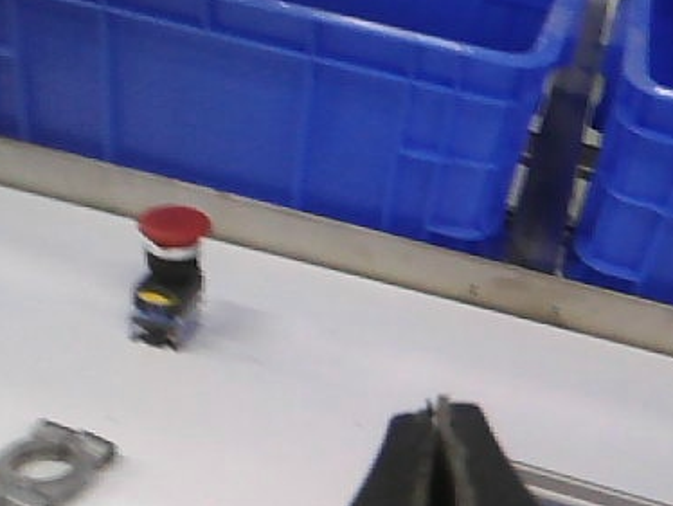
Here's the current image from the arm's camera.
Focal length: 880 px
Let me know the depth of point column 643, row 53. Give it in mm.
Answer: 533
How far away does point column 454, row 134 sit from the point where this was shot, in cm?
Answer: 54.7
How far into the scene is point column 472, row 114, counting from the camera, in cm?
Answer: 53.5
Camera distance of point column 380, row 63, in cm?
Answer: 53.4
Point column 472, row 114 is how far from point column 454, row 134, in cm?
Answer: 1.9
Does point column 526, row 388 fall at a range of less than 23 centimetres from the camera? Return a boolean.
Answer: false
